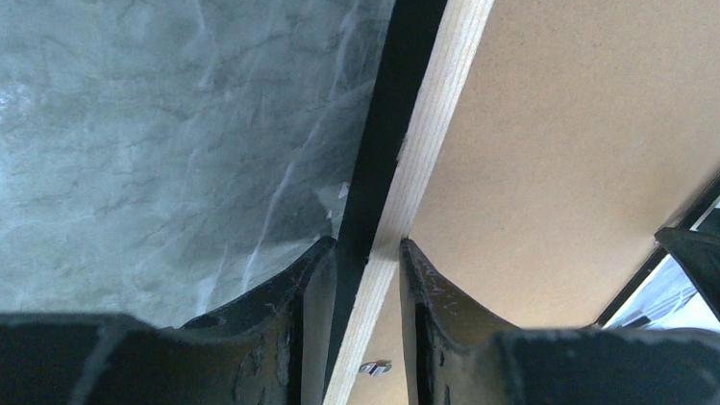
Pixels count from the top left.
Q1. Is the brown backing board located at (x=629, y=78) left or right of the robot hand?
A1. right

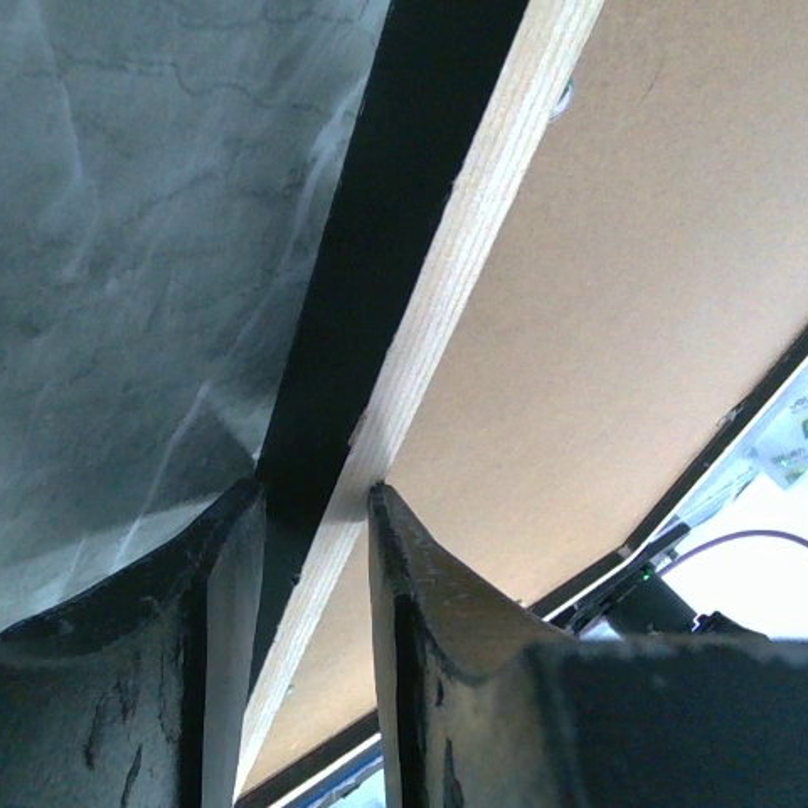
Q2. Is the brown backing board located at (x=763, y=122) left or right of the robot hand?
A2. right

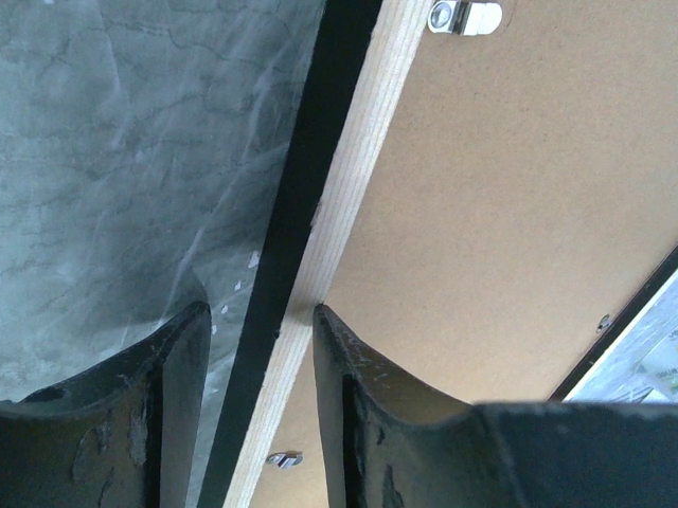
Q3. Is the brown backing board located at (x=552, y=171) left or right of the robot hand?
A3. right

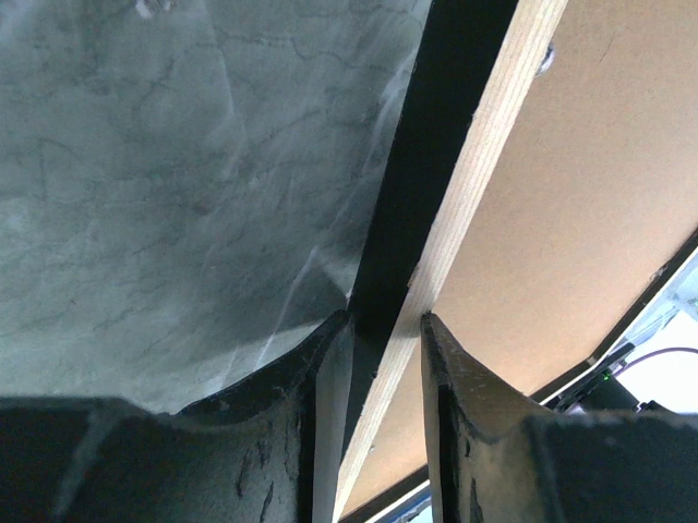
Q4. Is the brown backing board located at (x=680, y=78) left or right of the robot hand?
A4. right

